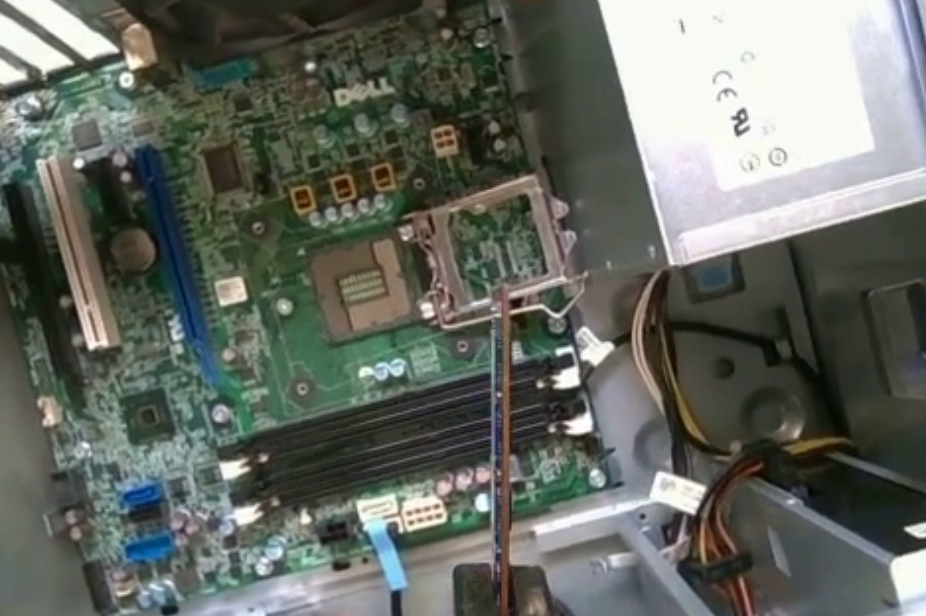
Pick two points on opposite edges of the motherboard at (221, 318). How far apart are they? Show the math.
Real span ≈ 25.0 cm
Endpoints: (28, 362), (570, 240)
Span in pixels = √((570 − 28)² + (362 − 240)²) = 556 px
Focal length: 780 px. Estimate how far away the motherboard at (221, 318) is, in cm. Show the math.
Distance from the camera = focal length × real span ÷ span in pixels = 780 × 25.0 ÷ 556 = 35.1 cm
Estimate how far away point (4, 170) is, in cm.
35.2
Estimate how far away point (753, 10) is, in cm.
20.6
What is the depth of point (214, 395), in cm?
35.6
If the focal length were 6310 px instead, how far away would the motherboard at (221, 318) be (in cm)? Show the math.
Distance from the camera = focal length × real span ÷ span in pixels = 6310 × 25.0 ÷ 556 = 283.7 cm
